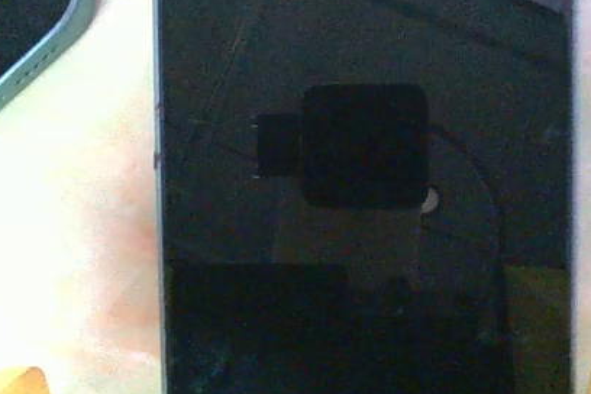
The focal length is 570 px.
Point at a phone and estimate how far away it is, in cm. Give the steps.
Pixel: (364, 39)
Opposite edges: (160, 194), (571, 194)
Apparent size = 571 - 160 = 411 px
True size: about 7.7 cm
Depth = focal length * true size / apparent size = 570 * 7.7 / 411 = 10.7 cm
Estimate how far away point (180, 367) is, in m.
0.107
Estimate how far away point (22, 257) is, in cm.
10.9
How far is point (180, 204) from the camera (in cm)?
10.7
